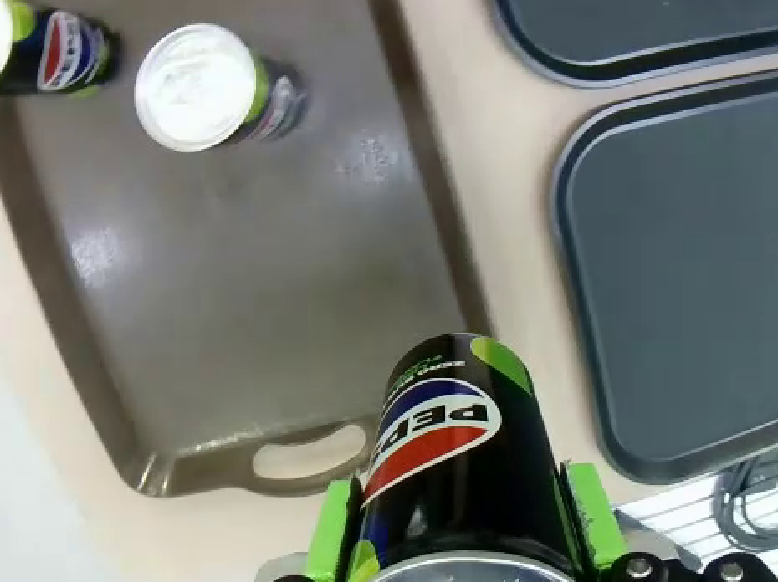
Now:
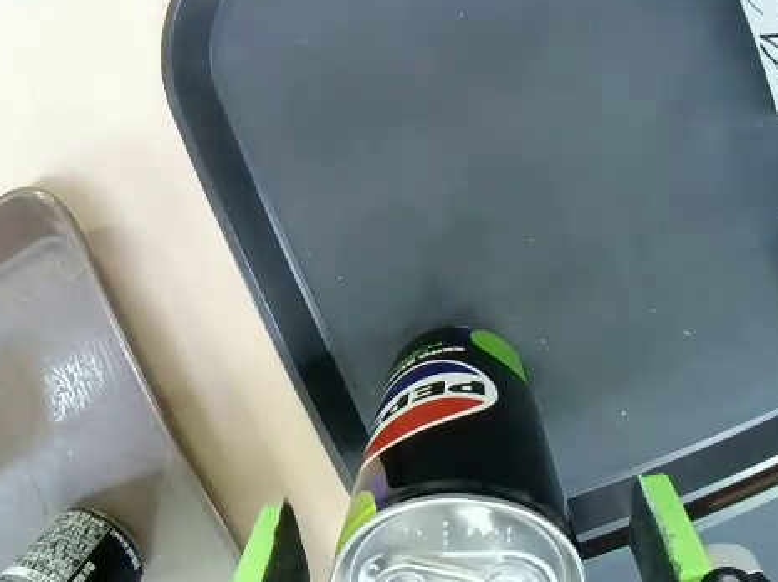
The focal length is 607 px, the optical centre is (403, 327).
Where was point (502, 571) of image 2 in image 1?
moved
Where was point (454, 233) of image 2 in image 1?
out of view
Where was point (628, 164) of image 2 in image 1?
out of view
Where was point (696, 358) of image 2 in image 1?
out of view
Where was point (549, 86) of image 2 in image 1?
out of view
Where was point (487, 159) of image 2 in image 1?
out of view
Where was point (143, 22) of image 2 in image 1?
out of view
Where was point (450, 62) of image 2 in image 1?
out of view
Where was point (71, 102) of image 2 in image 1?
out of view
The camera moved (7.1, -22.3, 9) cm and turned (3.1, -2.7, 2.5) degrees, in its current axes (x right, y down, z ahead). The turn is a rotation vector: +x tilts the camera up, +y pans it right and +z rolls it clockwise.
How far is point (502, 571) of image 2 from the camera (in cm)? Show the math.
Same point in image 1: it moved, so can't triangulate
Estimated depth ≈ 11.4 cm
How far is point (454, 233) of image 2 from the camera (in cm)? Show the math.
Same point in image 1: out of view, so can't triangulate
Estimated depth ≈ 20.0 cm
